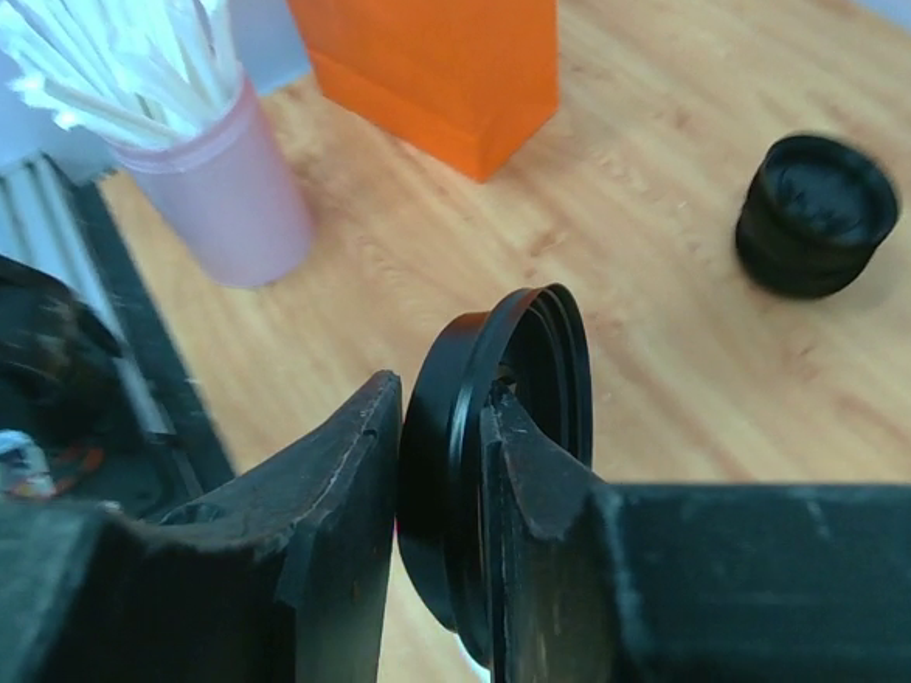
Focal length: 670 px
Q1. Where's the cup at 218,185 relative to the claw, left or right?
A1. left

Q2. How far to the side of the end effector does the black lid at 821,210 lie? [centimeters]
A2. 24.2 right

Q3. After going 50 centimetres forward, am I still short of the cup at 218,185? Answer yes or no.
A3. no

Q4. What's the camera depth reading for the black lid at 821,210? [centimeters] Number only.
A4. 44.0

